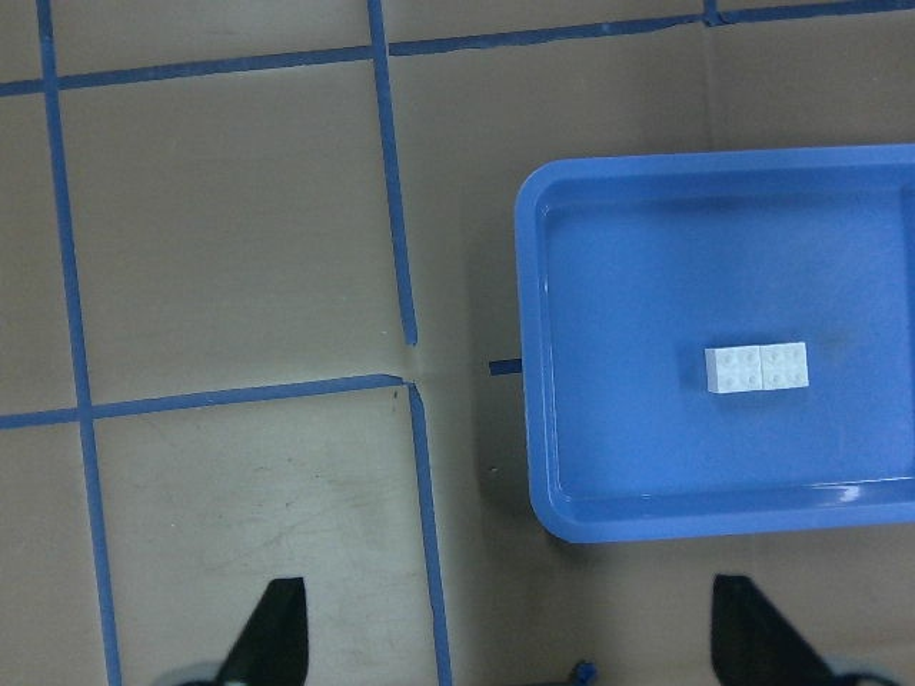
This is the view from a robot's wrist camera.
Tell me whether the jaws would still fall short of the tray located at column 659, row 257 once pushed 20 centimeters along their axis.
[A] No
[B] Yes
Answer: B
How far left or right should I steer the arm to line up with the tray?
[A] right: 13.4 centimeters
[B] left: 13.4 centimeters
Answer: A
In the gripper's own coordinates, how far up or down is the tray from its approach axis?
[A] up: 8.7 centimeters
[B] down: 8.7 centimeters
Answer: A
